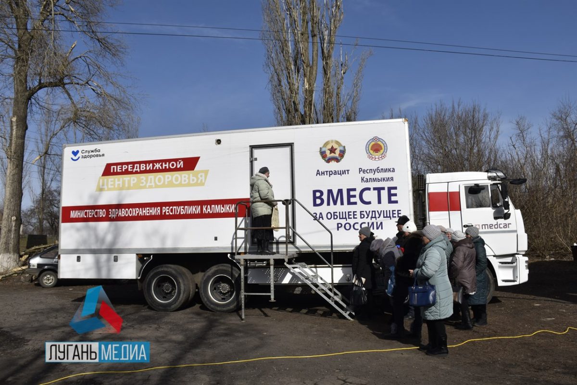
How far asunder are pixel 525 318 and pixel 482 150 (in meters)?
17.4

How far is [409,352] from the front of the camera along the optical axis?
6555 mm

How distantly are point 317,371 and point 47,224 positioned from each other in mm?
62108

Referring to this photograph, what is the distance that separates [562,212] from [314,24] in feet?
43.8

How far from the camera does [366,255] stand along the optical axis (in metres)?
8.25

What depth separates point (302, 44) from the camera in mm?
20797

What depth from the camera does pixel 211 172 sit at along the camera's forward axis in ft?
31.8

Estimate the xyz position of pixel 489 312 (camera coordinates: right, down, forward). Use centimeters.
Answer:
(407, 243, 944)

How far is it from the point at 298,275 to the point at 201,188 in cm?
273

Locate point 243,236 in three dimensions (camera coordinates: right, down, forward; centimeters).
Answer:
(-91, 88, 937)

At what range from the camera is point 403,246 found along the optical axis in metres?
7.24

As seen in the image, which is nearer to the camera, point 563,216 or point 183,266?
point 183,266

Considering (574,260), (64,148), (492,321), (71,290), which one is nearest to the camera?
(492,321)

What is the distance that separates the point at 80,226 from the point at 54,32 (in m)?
10.7

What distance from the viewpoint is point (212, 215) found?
955 centimetres

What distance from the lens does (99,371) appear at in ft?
19.1

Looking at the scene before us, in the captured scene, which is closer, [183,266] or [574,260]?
[183,266]

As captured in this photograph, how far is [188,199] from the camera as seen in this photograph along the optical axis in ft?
31.9

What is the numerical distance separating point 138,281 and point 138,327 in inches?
70.7

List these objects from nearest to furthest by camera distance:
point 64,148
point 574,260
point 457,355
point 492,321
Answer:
point 457,355
point 492,321
point 64,148
point 574,260

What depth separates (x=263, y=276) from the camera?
9.41 m

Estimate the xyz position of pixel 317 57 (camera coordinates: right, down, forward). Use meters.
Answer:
(1.28, -6.04, 20.88)

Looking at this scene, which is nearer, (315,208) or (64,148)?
(315,208)
